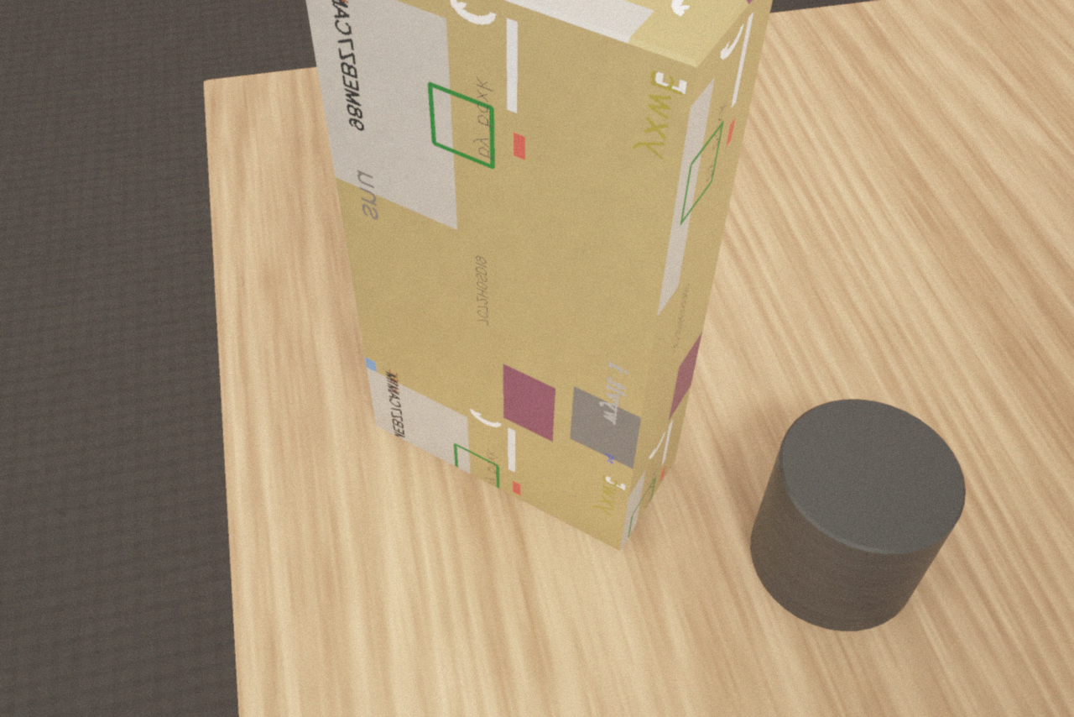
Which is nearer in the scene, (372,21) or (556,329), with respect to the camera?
(372,21)

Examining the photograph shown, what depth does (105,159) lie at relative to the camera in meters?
1.546

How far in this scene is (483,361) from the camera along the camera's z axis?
0.279m

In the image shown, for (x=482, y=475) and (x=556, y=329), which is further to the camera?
(x=482, y=475)

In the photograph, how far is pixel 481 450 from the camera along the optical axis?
31.2 cm

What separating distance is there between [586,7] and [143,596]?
1.059 meters

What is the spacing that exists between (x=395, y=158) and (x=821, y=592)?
157 millimetres

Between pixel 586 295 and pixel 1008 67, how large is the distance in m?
0.316

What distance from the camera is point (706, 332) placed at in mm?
365

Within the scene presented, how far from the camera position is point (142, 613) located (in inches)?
43.41

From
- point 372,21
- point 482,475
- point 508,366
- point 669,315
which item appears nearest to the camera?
point 372,21

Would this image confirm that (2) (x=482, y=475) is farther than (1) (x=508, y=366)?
Yes

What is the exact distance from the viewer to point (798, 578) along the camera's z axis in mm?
286

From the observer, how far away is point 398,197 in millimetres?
250

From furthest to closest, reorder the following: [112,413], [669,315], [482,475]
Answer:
[112,413] > [482,475] > [669,315]

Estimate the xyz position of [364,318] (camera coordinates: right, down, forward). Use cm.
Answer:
(-4.7, -1.1, 29.6)

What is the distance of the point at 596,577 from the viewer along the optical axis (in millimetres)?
306

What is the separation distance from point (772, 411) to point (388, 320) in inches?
5.13

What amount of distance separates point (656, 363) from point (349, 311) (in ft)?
0.493

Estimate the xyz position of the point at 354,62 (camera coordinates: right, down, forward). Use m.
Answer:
(-0.038, -0.062, 0.226)

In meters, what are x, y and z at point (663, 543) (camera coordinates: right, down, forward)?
(0.037, 0.054, 0.313)

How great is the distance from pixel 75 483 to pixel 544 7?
1151 millimetres

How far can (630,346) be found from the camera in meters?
0.243
